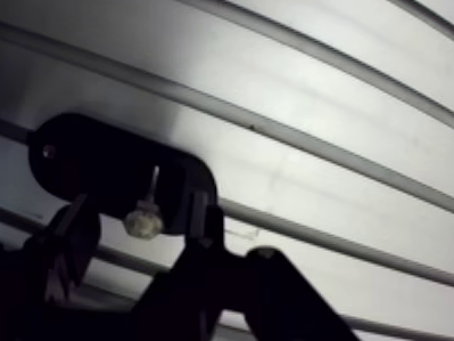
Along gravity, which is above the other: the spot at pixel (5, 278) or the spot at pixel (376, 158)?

The spot at pixel (5, 278)

